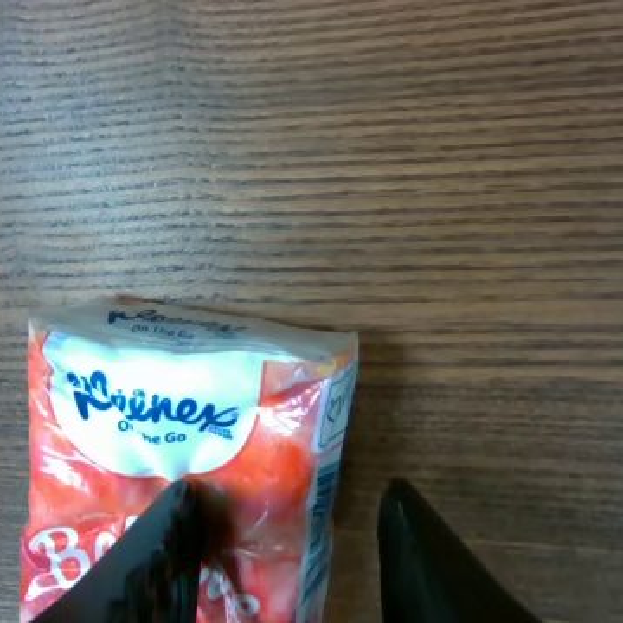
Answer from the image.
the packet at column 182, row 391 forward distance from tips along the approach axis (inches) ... 0.2
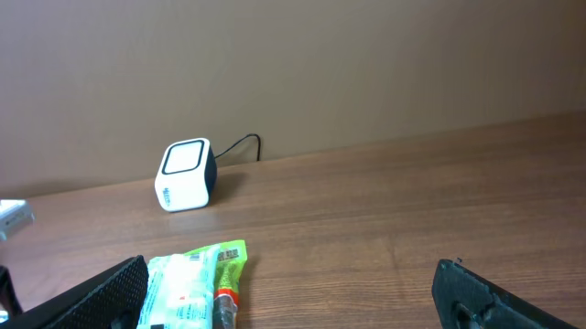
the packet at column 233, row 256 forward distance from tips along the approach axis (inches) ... 7.8
